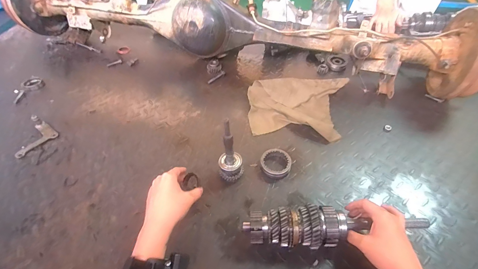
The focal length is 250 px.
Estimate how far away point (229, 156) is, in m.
0.487
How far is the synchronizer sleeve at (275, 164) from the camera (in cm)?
56.7
